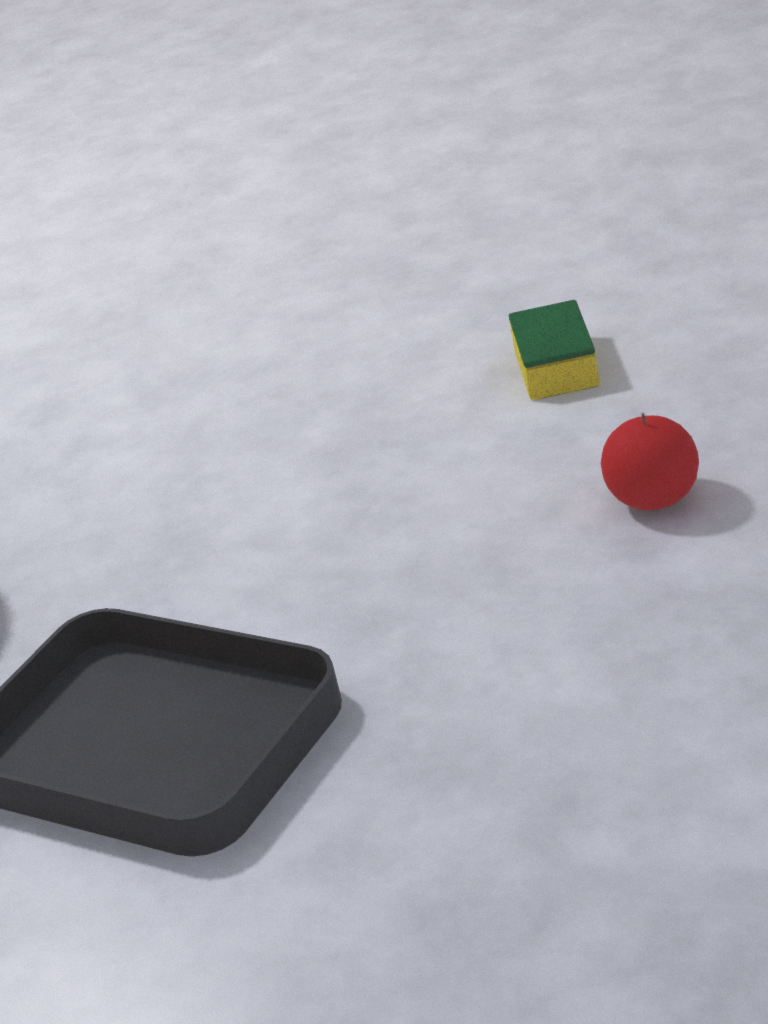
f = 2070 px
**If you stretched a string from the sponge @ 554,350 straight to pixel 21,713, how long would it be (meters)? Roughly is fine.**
0.6 m

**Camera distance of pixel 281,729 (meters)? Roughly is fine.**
1.5 m

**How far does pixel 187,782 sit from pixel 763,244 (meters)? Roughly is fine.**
0.8 m

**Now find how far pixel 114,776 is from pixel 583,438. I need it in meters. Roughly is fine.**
0.5 m

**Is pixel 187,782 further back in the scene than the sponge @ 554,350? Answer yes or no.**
no

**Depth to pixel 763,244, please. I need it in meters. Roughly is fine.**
1.9 m

